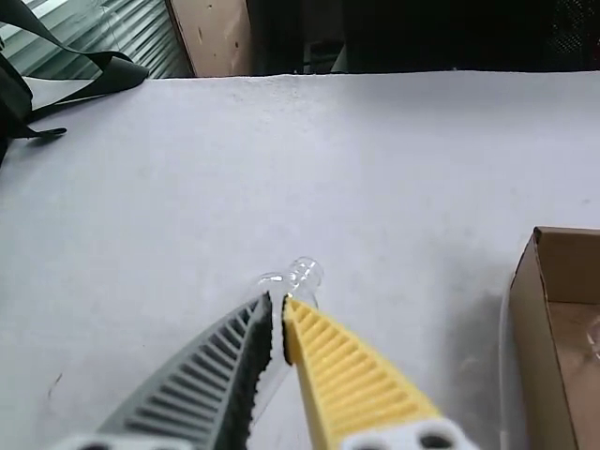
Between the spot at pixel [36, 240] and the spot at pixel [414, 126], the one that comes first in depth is the spot at pixel [36, 240].
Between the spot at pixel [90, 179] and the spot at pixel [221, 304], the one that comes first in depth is the spot at pixel [221, 304].
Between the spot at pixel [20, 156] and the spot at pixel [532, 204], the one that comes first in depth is the spot at pixel [532, 204].
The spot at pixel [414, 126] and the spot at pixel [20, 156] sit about 391 mm from each other.
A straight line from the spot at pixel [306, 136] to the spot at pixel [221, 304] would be 197 mm long.
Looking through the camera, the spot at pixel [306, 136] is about 407 mm away.
